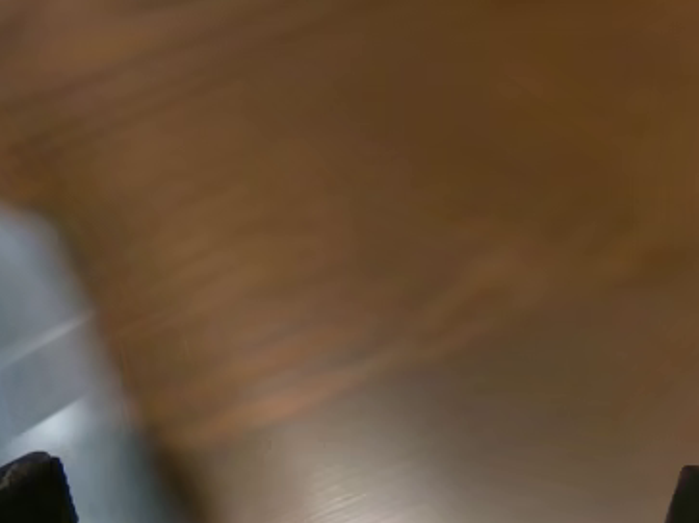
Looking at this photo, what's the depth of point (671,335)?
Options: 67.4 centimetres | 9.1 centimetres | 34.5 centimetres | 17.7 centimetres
34.5 centimetres
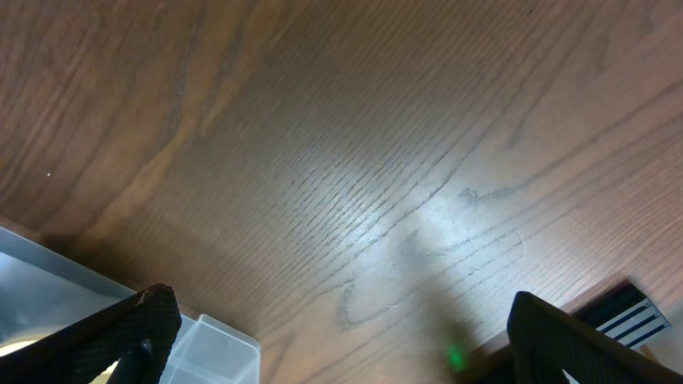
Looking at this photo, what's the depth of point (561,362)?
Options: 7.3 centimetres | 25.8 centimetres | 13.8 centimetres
7.3 centimetres
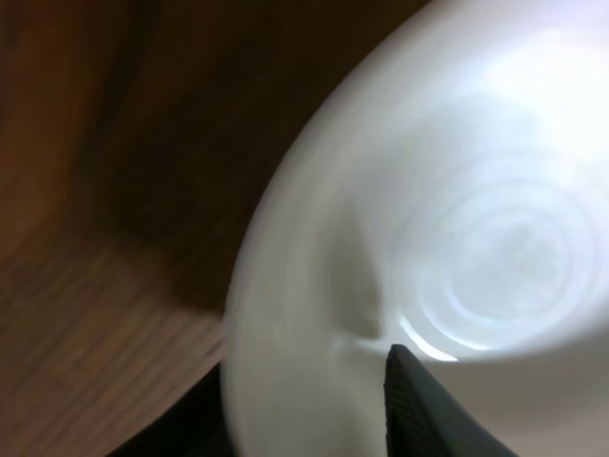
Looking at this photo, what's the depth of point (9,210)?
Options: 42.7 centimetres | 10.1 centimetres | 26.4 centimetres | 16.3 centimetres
10.1 centimetres
